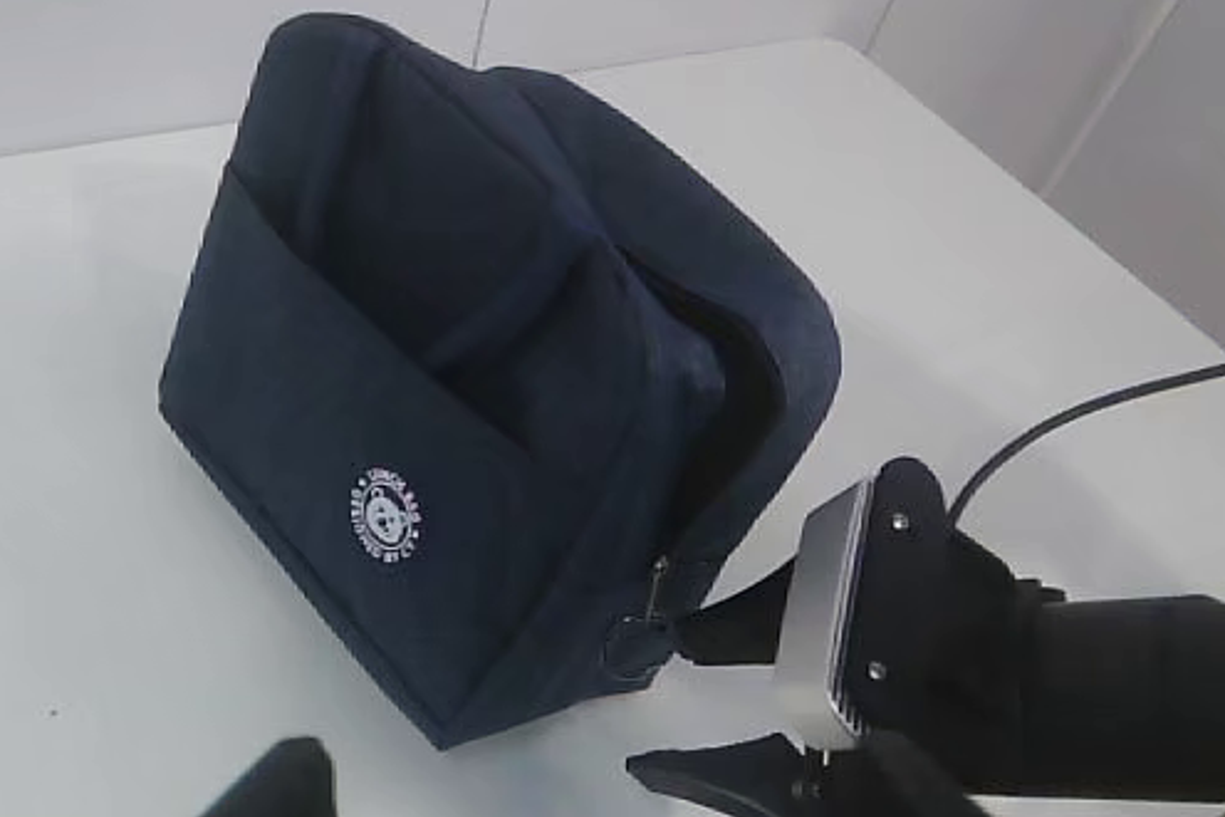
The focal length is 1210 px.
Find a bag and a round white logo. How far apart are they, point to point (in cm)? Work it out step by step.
Bag: pixel (498, 375), depth ≈ 38.9 cm
Round white logo: pixel (387, 516), depth ≈ 42.7 cm
Offset across the image ≈ 6.1 cm
Depth offset = 42.7 - 38.9 = 3.8 cm
Straight-line distance = sqrt(offset across the image^2 + depth offset^2) = sqrt(6.1^2 + 3.8^2) = 7.2 cm
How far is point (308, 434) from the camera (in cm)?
44.6
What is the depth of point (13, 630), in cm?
45.4
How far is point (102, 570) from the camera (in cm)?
48.0
